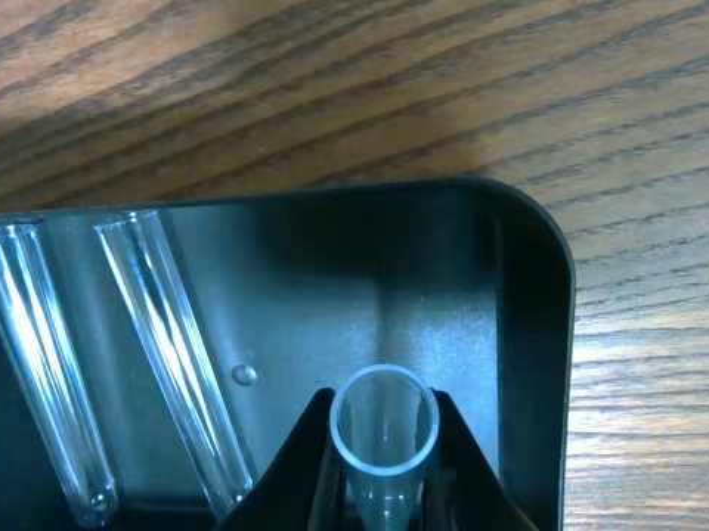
Depth of point <387, 292> from the viewer in inches? A rough figure will do. Number only.
6
is point <646, 309> further away than 11 in from cam
(Y/N)
N
point <148, 115> vs point <634, 62>, which is further away
point <148, 115>
Of point <464, 326> and point <151, 466>, which lies nearer to the camera?
point <464, 326>
Length of the straight line joining point <151, 466> and point <387, 292> in inches? A rough figure will do. Number only.
4
